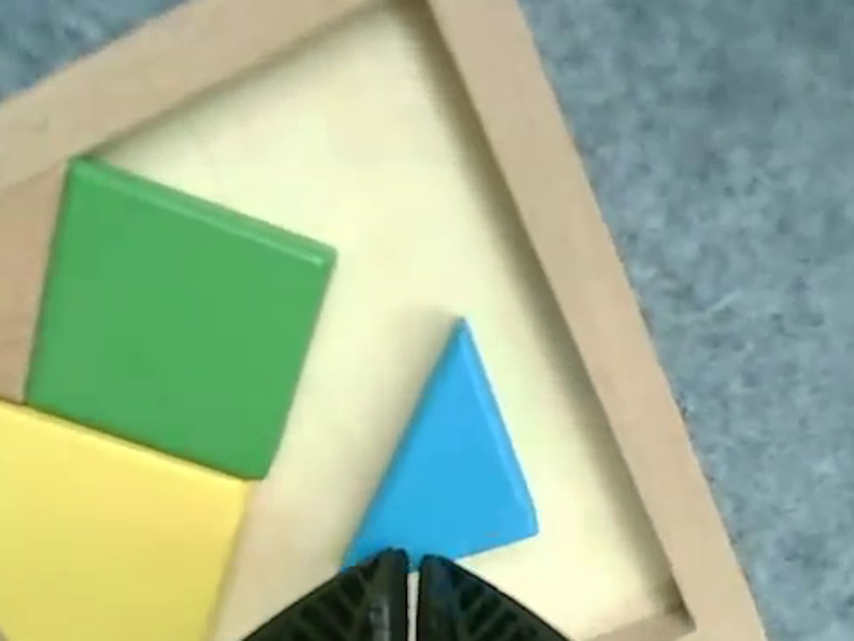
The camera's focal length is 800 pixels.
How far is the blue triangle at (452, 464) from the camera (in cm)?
12.3
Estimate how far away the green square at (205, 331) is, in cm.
10.5
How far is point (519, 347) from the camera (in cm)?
11.9
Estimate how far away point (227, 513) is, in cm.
12.0
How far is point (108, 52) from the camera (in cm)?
10.0
